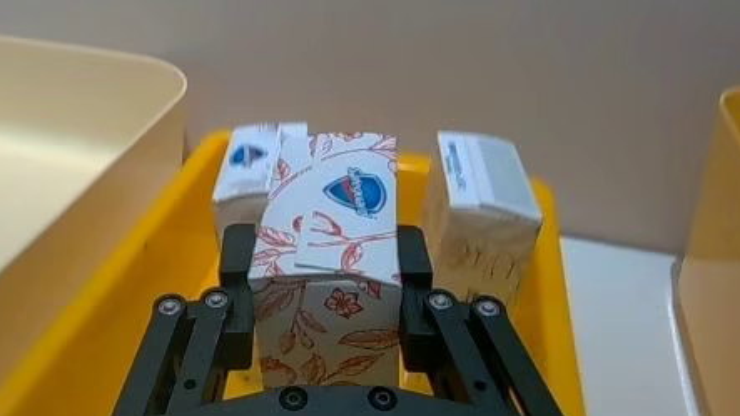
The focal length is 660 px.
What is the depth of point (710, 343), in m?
0.292
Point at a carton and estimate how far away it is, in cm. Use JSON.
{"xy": [323, 278], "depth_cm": 14.9}
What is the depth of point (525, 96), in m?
0.379
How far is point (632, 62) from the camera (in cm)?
35.4
